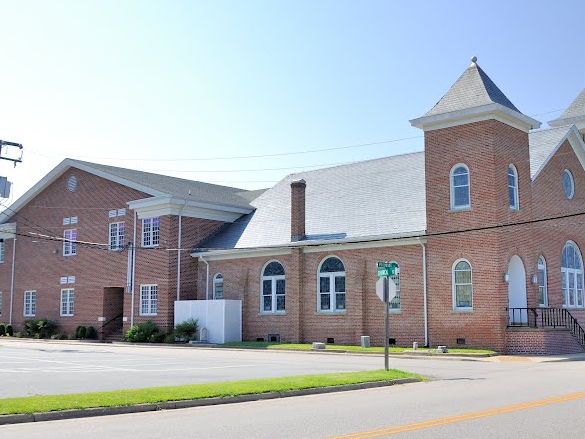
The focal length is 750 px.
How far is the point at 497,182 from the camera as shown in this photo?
101 feet

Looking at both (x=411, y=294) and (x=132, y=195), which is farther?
(x=132, y=195)

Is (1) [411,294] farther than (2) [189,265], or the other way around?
(2) [189,265]

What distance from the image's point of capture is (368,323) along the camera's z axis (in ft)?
113

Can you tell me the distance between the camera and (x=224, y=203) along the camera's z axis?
44.1m

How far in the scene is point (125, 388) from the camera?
15.7m

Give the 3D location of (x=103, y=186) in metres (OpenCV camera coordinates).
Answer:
(-11.64, -2.04, 46.60)

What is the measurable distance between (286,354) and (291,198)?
10.9 meters

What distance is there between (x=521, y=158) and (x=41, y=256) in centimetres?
3240

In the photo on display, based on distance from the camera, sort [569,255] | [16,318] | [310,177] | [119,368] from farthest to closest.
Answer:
[16,318]
[310,177]
[569,255]
[119,368]

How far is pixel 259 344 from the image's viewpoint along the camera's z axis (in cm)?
3624

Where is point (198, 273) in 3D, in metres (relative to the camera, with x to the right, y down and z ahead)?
(-5.27, 3.02, 42.49)

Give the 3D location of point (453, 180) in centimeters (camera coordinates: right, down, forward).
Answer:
(685, -166, 3197)

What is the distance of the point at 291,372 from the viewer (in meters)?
20.3

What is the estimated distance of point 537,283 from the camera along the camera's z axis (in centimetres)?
3291

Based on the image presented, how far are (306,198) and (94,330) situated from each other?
50.7 ft

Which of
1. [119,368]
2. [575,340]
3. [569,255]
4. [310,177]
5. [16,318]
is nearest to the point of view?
[119,368]

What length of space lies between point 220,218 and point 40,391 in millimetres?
29663

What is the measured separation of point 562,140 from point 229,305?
721 inches

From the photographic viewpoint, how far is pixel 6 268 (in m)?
53.6

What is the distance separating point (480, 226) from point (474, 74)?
6.99 metres

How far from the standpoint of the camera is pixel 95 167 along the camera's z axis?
154 feet
